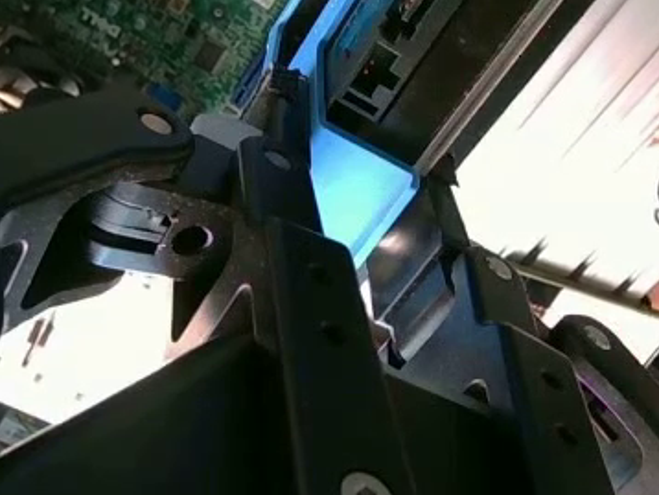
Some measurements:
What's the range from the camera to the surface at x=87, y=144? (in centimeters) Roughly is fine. 10 cm
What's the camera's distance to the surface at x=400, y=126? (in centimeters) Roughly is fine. 15 cm
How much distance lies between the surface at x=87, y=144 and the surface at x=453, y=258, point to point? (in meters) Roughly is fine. 0.07 m
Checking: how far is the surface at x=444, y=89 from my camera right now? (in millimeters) 150 mm
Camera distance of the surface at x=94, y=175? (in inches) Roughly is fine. 4 in
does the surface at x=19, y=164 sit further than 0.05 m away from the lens yes
